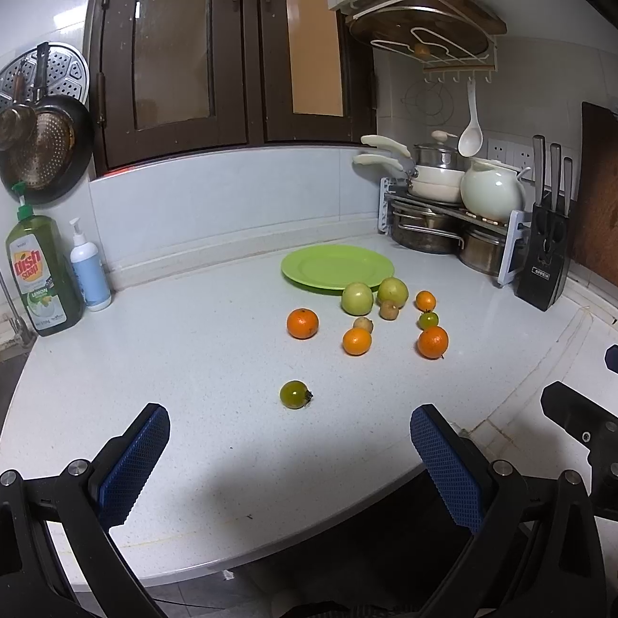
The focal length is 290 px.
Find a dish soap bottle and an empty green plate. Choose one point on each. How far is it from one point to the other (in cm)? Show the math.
Dish soap bottle: at (41, 281), depth: about 37.2 cm
Empty green plate: at (337, 266), depth: about 58.3 cm
Difference in the image plane: about 53.7 cm
Depth difference = 58.3 - 37.2 = 21.1 cm
Straight-line distance = sqrt(difference in the image plane^2 + depth difference^2) = sqrt(53.7^2 + 21.1^2) = 57.7 cm
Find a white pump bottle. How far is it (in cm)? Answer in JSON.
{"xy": [88, 275], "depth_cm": 44.7}
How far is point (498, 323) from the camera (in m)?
0.397
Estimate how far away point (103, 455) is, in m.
0.068
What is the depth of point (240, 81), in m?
0.511
